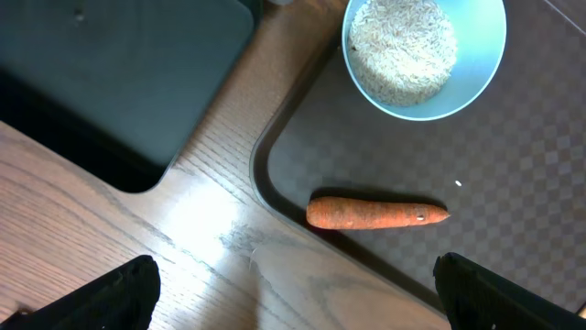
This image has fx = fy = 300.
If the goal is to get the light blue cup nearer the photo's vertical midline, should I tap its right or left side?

right

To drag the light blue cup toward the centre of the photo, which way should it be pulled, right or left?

left

